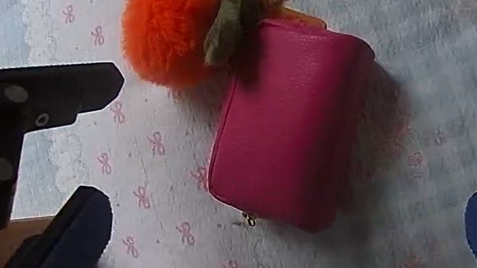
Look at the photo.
If the orange pompom is struck on the side facing away from the pink pouch, which way does it get knocked from the camera's view, right or left?
Right
Split the photo with one vertical cut so the orange pompom and the pink pouch land in different parts: is the pink pouch in the right or left part?
Right
